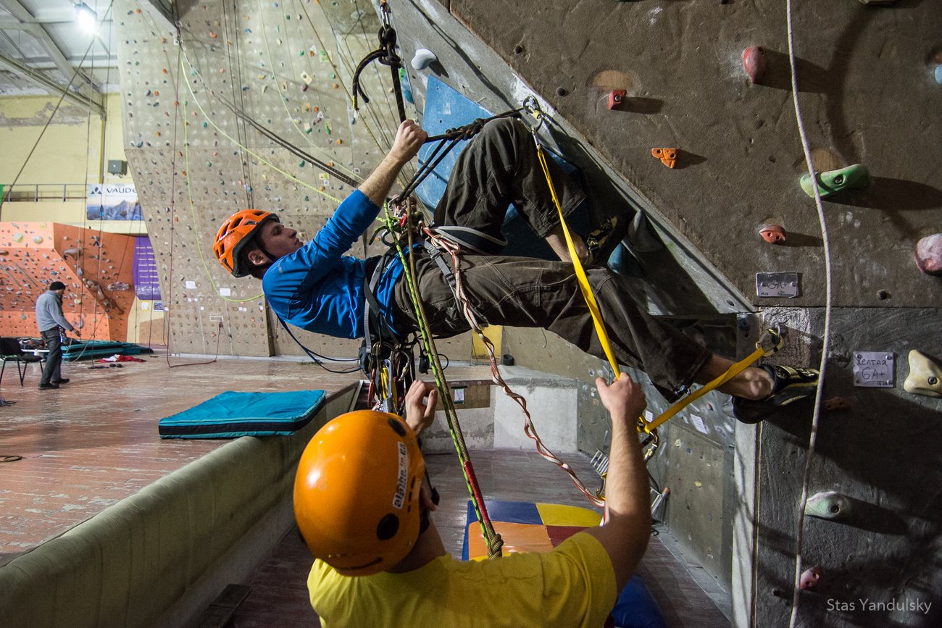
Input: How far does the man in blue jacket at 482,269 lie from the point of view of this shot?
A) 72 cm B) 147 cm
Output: B
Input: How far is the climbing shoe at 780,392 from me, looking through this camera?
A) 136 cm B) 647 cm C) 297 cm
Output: A
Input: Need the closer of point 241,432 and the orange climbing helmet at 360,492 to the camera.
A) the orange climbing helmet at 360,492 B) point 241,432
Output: A
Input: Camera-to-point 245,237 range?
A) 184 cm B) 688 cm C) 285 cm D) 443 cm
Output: A
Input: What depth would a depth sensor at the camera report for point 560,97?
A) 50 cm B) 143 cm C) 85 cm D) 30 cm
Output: B
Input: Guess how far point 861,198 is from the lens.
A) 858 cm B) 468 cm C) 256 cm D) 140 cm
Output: D
